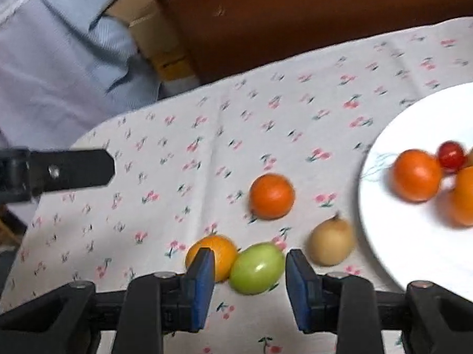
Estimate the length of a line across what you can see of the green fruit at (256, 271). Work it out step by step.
Physical size ≈ 3.6 cm
Edge pixels: (245, 294), (271, 242)
Apparent size = √((271 − 245)² + (294 − 242)²) = 58 px
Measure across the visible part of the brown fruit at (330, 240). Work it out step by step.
Physical size ≈ 2.7 cm
Edge pixels: (321, 222), (341, 262)
Apparent size = √((341 − 321)² + (262 − 222)²) = 45 px
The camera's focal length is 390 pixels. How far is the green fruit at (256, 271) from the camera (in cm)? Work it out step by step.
Depth = focal length × physical size / apparent size = 390 × 3.6 / 58 = 24.2 cm
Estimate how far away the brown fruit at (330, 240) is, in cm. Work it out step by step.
Depth = focal length × physical size / apparent size = 390 × 2.7 / 45 = 23.4 cm
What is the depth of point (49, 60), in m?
0.59
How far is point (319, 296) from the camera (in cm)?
10.0
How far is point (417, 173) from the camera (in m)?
0.22
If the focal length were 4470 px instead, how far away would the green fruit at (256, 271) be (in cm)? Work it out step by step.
Depth = focal length × physical size / apparent size = 4470 × 3.6 / 58 = 277.4 cm
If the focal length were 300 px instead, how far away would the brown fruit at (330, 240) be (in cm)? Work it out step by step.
Depth = focal length × physical size / apparent size = 300 × 2.7 / 45 = 18.0 cm
